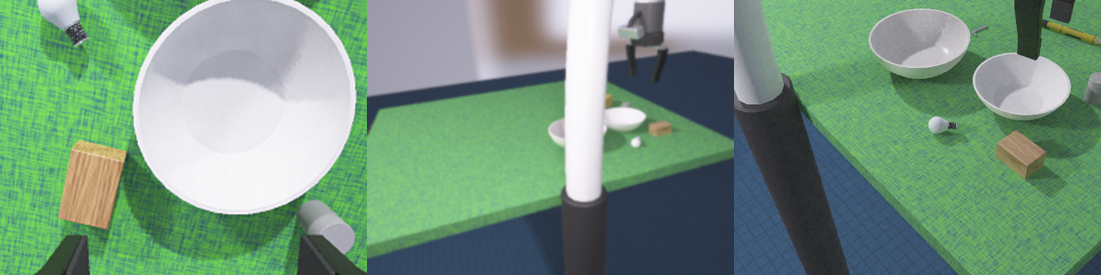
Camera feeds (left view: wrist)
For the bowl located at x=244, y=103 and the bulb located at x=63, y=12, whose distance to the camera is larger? The bowl.
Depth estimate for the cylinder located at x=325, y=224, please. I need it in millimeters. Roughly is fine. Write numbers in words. Two hundred fifty-one millimetres.
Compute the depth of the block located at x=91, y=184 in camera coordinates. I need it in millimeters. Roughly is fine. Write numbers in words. Two hundred forty-four millimetres.
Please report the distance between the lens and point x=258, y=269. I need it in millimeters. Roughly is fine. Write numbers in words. Two hundred ninety-five millimetres.
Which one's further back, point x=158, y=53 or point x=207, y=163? Point x=207, y=163.
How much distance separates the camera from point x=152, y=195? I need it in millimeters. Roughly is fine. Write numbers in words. Two hundred seventy-six millimetres.
